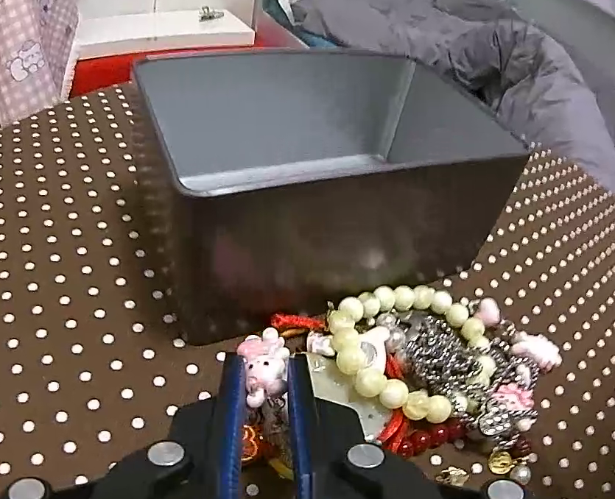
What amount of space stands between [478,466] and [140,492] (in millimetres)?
123

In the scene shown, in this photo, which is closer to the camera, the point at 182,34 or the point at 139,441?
the point at 139,441

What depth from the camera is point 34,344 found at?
5.48 inches

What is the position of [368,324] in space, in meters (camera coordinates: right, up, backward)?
(0.024, -0.029, -0.174)

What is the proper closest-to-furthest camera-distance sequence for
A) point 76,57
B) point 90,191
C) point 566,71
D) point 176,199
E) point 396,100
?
point 176,199 < point 90,191 < point 396,100 < point 566,71 < point 76,57

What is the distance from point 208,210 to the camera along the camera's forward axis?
0.114 metres

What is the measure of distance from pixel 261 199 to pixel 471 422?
0.102m

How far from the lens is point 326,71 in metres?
0.207

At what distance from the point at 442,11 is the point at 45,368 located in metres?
1.524

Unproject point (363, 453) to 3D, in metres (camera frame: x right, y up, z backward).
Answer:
(0.011, -0.036, -0.075)

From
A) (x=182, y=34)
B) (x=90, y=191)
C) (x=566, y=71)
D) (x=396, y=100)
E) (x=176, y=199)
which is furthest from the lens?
(x=182, y=34)

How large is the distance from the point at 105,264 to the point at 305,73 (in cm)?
12.4

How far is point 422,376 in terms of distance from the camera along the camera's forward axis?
156 millimetres

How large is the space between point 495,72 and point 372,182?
112.8 centimetres

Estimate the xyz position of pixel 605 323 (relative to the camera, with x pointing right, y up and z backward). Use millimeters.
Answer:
(160, -38, -203)

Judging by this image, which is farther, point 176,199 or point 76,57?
point 76,57

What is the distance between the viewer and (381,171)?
0.436 feet

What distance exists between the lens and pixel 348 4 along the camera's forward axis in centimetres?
126.8

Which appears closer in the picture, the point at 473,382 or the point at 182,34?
the point at 473,382

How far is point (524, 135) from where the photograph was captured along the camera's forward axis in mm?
852

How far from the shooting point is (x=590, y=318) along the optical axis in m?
0.204

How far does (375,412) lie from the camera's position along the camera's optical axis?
5.50 inches

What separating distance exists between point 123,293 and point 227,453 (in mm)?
109
